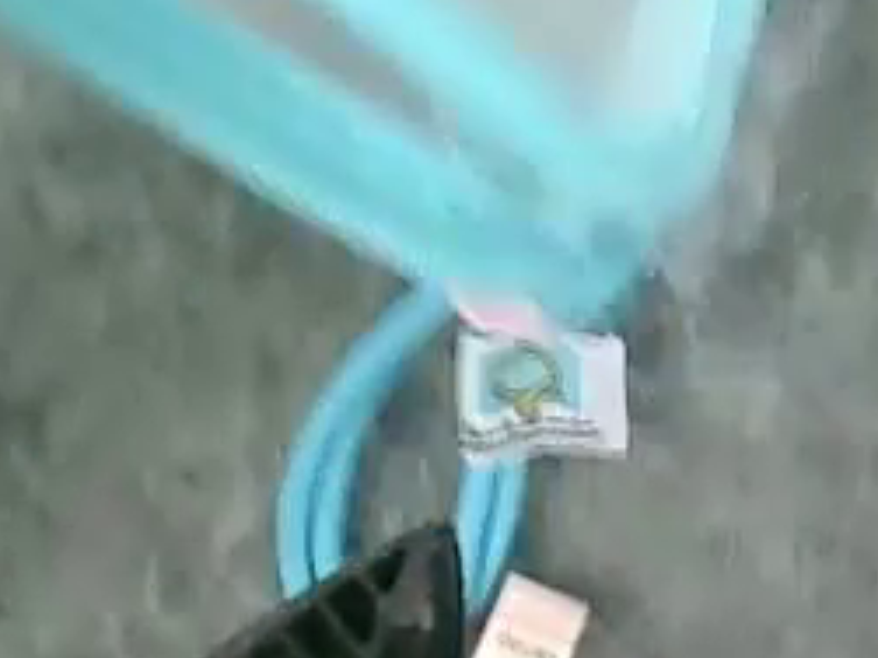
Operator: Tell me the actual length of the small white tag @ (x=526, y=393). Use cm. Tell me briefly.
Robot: The longest measurement of the small white tag @ (x=526, y=393) is around 3.1 centimeters.
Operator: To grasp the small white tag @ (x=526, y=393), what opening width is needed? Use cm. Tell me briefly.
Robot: The small white tag @ (x=526, y=393) is roughly 2.1 centimeters across.
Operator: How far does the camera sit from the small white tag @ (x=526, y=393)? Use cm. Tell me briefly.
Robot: The small white tag @ (x=526, y=393) is at a depth of 29.6 centimeters.
